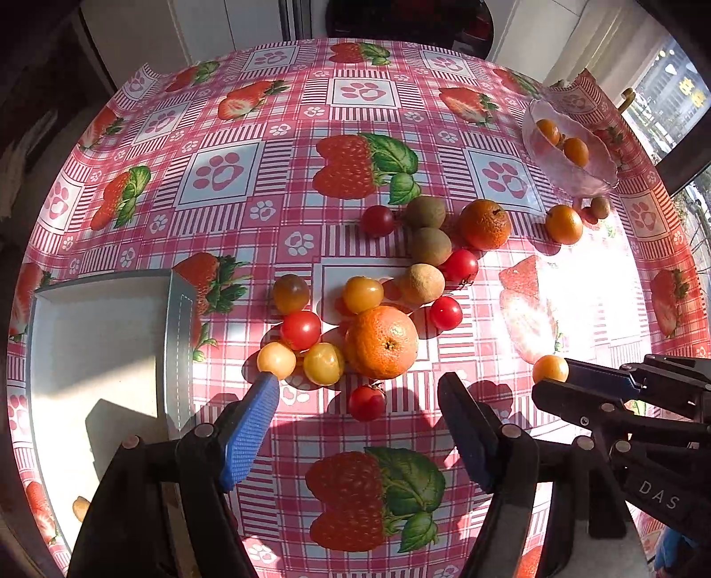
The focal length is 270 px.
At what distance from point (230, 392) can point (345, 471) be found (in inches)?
3.37

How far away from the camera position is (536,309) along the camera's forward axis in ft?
0.578

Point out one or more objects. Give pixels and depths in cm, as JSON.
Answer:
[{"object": "pale yellow tomato", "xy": [277, 360], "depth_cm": 14.5}, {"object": "red tomato", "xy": [367, 403], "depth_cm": 14.1}, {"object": "mandarin", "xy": [382, 341], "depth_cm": 13.5}, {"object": "white rectangular tray", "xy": [176, 338], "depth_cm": 13.5}]

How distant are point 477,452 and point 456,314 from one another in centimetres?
9.6

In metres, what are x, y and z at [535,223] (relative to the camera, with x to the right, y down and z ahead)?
(0.156, -0.069, 0.198)

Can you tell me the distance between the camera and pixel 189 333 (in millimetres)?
153

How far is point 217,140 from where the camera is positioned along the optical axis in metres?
0.210

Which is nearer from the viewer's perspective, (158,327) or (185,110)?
(158,327)

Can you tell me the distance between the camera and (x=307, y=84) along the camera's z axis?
0.241m

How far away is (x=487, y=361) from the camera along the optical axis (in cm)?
16.5

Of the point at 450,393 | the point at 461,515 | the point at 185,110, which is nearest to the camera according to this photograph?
the point at 450,393

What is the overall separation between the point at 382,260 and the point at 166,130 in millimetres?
307

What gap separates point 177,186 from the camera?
0.194 metres

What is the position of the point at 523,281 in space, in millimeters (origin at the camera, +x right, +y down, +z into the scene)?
(127, -17, 182)

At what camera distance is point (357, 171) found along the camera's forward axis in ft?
0.663

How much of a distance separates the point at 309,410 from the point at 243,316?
7.2 cm

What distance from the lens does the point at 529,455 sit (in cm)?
6.0

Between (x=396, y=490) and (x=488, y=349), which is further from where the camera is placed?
(x=488, y=349)
